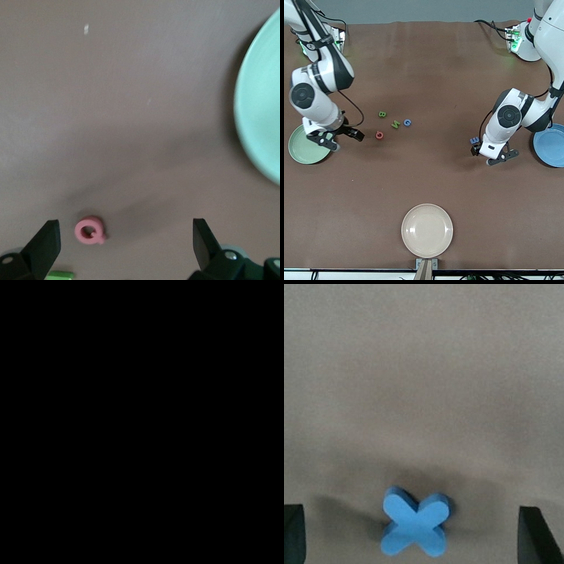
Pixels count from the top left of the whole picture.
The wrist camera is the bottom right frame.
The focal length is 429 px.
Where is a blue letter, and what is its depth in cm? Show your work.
Location: (415, 523)
Opposite edges: (389, 521), (443, 523)
Size in pixels = sqrt((443 - 389)^2 + (523 - 521)^2) = 54 px
Real size: about 2.0 cm
Depth = focal length * real size / size in pixels = 429 * 2.0 / 54 = 15.9 cm
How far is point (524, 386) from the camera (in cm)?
15.5
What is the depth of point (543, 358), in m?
0.153
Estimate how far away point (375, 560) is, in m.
0.165
